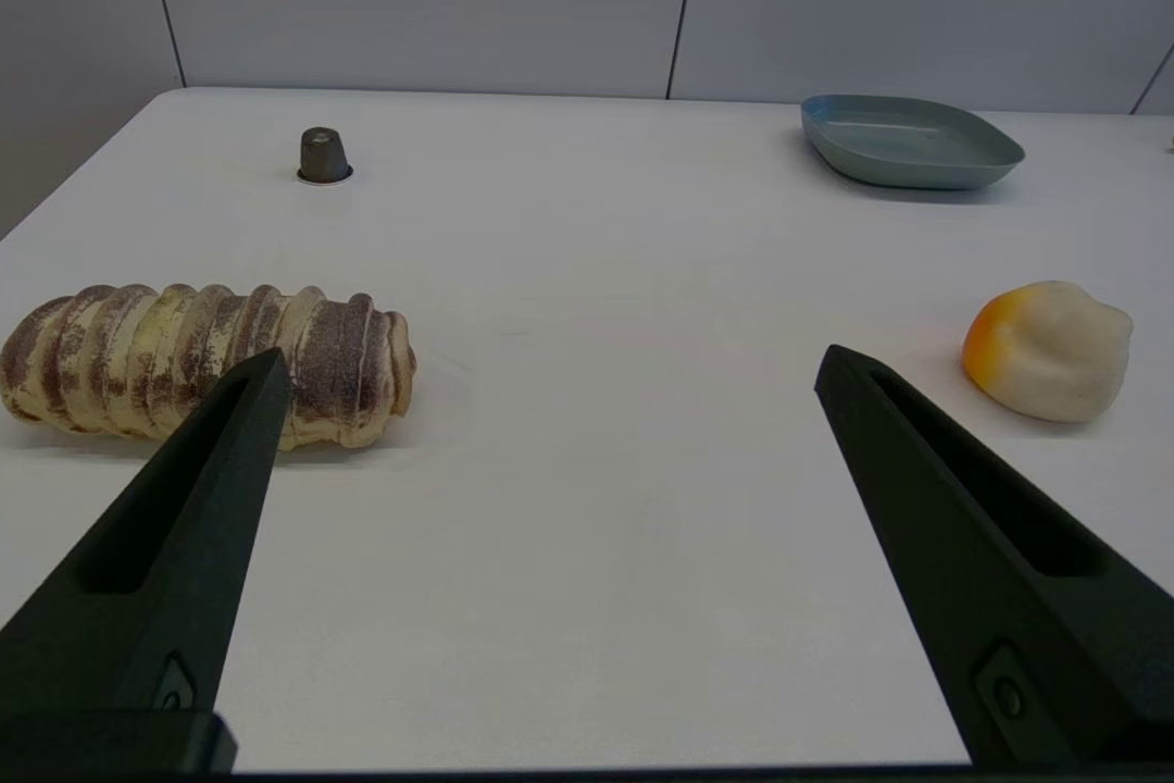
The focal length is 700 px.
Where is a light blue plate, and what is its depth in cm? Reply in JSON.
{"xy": [903, 143], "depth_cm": 51.8}
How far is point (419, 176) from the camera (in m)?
0.451
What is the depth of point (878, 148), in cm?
51.0
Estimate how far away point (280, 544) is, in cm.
23.2
